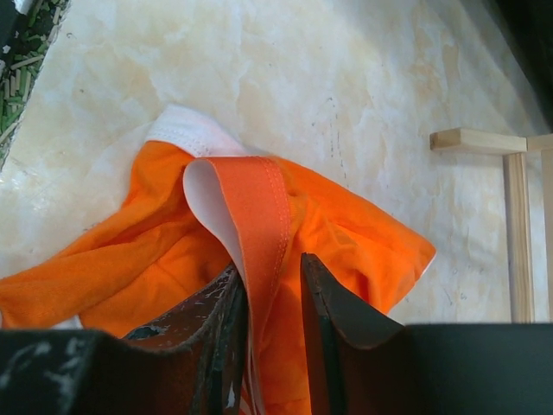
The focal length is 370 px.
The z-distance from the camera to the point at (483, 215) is 12.7 in.
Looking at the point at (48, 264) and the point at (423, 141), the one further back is the point at (423, 141).
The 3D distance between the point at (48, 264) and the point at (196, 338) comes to 2.7 in.
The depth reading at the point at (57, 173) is 5.0 in.
